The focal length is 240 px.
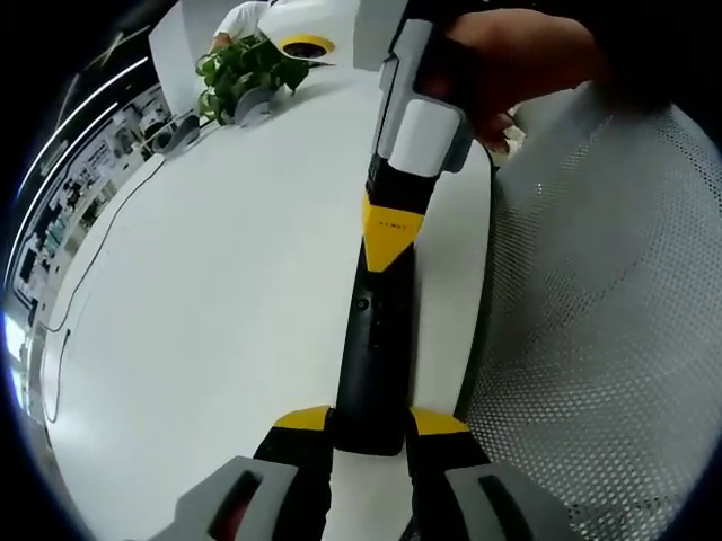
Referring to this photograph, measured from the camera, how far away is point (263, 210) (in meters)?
0.215

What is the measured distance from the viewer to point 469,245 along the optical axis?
0.581ft

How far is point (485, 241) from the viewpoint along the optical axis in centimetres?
17.7

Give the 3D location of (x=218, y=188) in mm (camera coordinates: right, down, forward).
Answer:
(-211, -138, 252)

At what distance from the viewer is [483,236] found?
180mm

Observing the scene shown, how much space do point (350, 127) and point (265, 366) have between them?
13.57 inches

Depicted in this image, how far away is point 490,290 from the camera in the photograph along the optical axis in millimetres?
163

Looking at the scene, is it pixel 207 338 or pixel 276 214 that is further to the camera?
pixel 276 214

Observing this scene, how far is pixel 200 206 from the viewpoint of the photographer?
0.237 metres

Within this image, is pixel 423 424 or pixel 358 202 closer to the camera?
pixel 423 424

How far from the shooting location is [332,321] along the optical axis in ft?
0.503

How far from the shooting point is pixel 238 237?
199 mm

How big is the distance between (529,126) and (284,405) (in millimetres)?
1062

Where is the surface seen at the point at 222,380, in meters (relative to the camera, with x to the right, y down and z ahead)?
(-0.106, 0.063, 0.134)

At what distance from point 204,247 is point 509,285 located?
276 mm

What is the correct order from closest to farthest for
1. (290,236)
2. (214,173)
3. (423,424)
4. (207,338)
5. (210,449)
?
(423,424) → (210,449) → (207,338) → (290,236) → (214,173)

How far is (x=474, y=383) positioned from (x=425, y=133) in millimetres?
137

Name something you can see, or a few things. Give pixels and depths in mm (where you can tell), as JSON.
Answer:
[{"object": "thin cable", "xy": [73, 293]}, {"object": "long black remote", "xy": [372, 349], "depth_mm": 123}, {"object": "potted plant", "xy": [248, 62]}, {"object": "white table", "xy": [214, 293], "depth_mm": 170}]
